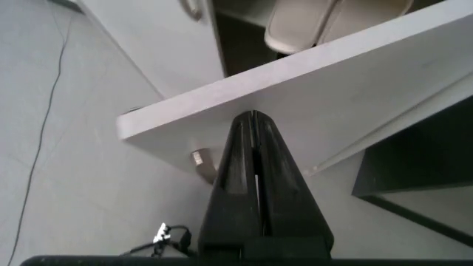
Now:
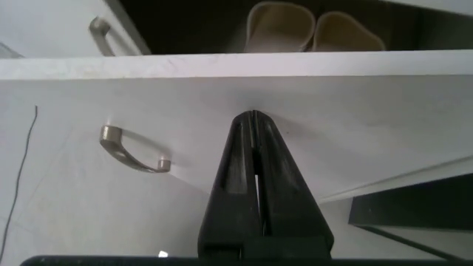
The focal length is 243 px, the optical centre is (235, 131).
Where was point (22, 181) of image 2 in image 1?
[45, 133]
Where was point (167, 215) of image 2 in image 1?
[179, 175]
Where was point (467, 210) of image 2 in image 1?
[467, 165]
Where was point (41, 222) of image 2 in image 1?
[62, 171]
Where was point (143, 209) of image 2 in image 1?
[157, 167]
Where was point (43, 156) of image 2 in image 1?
[65, 111]
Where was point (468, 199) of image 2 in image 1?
[469, 155]
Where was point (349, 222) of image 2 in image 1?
[352, 195]
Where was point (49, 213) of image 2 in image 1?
[70, 165]
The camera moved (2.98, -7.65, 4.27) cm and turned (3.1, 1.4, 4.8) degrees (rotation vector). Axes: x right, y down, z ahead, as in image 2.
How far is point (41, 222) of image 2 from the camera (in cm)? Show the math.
Match in image 1: (62, 171)
Lens distortion: small
Corrected for the turn = (62, 171) rotated by (-3.1, -1.4, -4.8) degrees = (55, 201)
Parallax in y = 201 - 222 = -21 px
Pixels from centre = 201 - 131 = 70 px
Depth = (focal length * move down - pixels from centre * move ahead) / parallax = (243 * (-7.65) - 70 * 4.27) / (-21) = (-1858.95 - 298.9) / (-21) = -2157.85 / (-21) = 102.8 cm
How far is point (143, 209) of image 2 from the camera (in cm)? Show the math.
Match in image 1: (157, 167)
Lens distortion: small
Corrected for the turn = (157, 167) rotated by (-3.1, -1.4, -4.8) degrees = (153, 188)
Parallax in y = 188 - 209 = -21 px
Pixels from centre = 188 - 131 = 57 px
Depth = (focal length * move down - pixels from centre * move ahead) / parallax = (243 * (-7.65) - 57 * 4.27) / (-21) = (-1858.95 - 243.39) / (-21) = -2102.34 / (-21) = 100.1 cm
